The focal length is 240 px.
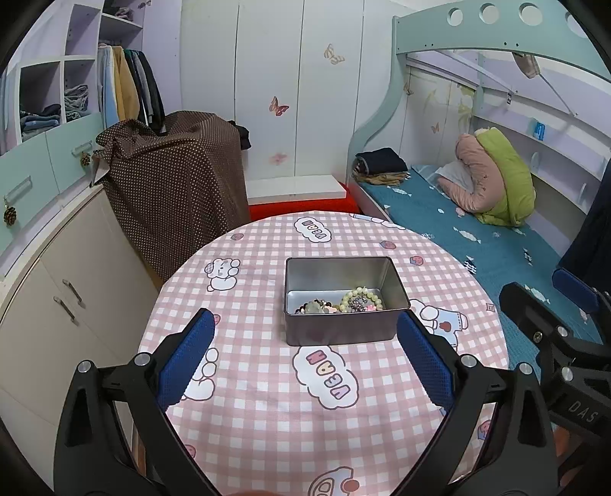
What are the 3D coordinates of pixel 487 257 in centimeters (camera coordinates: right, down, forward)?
(84.4, 5.5, 85.5)

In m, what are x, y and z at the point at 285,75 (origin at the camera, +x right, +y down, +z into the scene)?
(-0.124, -1.041, 1.155)

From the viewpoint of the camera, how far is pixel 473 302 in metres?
0.32

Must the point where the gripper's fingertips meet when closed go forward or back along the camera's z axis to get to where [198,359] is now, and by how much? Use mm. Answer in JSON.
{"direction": "back", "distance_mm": 44}

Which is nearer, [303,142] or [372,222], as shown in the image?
[372,222]

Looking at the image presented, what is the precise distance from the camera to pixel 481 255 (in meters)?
0.87

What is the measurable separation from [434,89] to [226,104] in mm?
1497

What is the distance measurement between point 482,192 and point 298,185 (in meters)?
1.15

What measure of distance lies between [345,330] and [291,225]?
287 mm

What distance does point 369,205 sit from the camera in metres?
1.33

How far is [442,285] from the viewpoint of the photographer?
1.168ft

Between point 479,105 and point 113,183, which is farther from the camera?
point 479,105

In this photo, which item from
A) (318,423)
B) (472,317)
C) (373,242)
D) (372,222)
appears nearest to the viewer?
(318,423)

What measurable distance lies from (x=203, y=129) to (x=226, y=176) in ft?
0.77

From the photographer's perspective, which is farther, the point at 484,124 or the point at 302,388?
the point at 484,124

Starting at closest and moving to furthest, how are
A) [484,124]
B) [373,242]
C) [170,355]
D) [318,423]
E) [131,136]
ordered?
1. [170,355]
2. [318,423]
3. [373,242]
4. [131,136]
5. [484,124]

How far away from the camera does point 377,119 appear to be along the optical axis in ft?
4.58

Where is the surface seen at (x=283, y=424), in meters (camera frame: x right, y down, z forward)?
(-0.024, 0.187, 0.192)

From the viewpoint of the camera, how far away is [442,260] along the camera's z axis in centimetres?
41.0

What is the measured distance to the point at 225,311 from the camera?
313 mm

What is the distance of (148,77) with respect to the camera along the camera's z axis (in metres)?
0.79

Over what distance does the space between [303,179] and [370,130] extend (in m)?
0.58

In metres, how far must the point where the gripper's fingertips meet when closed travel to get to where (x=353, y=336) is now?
0.16

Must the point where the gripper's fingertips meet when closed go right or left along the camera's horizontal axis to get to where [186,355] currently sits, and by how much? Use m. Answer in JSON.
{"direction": "left", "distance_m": 0.047}

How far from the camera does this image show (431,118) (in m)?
1.43

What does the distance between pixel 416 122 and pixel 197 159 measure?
1546mm

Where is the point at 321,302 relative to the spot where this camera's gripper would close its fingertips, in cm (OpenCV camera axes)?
(2.2, 4.5, 19.3)
